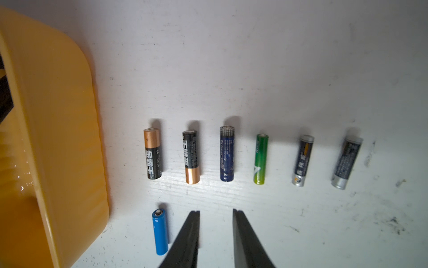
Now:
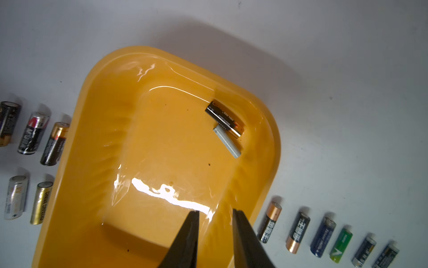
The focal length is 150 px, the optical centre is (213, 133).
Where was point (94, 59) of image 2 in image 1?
out of view
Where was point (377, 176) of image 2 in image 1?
[280, 32]
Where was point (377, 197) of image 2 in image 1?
[295, 65]
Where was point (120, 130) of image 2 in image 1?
out of view
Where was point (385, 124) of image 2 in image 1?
out of view
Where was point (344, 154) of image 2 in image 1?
[212, 22]
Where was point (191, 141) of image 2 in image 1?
hidden
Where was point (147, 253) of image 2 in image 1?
hidden
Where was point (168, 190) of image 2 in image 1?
hidden
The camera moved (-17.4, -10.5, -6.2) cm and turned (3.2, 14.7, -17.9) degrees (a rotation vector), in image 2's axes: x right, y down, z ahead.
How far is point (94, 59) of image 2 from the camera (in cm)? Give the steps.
Match in image 1: out of view, so can't triangulate
Depth by eye ≈ 16.9 cm
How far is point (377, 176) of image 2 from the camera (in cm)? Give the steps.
Match in image 1: (280, 32)
Lens distortion: small, but non-square pixels can throw off triangulation
Depth by eye ≈ 19.5 cm
